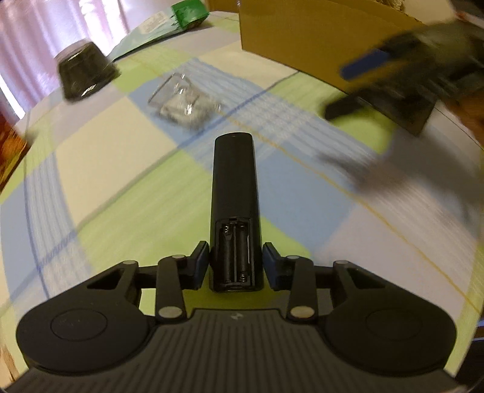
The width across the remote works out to four centimetres.
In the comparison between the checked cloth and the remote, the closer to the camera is the remote.
